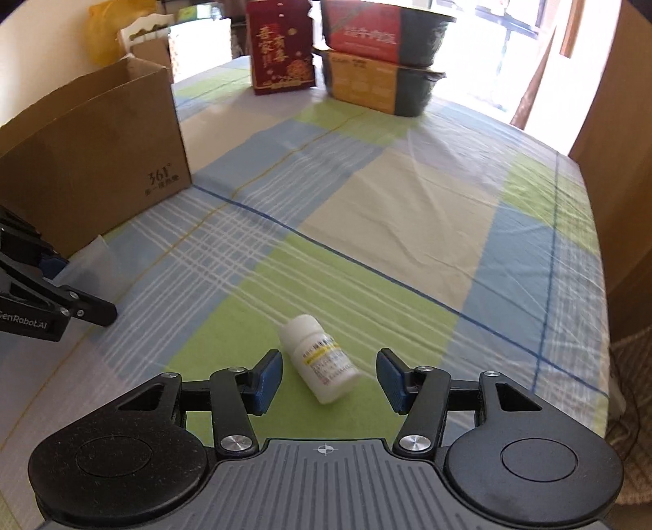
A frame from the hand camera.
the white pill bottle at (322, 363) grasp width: 2.7 cm
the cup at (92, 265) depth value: 17.1 cm
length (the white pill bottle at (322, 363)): 5.3 cm
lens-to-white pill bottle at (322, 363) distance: 15.6 cm
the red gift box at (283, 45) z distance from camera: 36.8 cm
